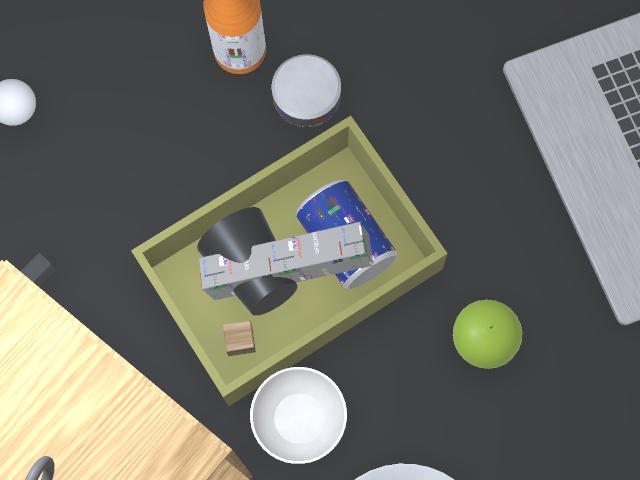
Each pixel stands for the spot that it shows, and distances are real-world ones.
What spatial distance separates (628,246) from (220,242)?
19.06 inches

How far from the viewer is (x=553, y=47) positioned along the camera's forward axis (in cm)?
155.0

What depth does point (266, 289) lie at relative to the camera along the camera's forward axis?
1.40 m

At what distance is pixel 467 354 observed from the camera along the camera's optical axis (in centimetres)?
140.8

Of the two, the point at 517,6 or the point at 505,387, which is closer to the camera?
the point at 505,387

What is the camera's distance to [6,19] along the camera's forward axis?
5.193 ft

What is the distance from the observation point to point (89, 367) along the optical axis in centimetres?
116.7

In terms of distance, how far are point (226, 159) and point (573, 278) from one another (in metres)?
0.44

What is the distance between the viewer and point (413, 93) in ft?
5.08

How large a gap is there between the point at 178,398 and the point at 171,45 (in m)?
0.45

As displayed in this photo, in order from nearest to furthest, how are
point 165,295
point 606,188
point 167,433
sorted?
point 167,433
point 165,295
point 606,188

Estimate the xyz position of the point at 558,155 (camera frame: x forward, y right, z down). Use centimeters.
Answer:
(151.2, 28.9, -10.3)

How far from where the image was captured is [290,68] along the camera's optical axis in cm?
152.2

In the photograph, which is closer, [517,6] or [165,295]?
[165,295]

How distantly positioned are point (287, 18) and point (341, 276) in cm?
36.0

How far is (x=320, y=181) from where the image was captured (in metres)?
1.52

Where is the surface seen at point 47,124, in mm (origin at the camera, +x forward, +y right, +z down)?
(1544, -338, -143)
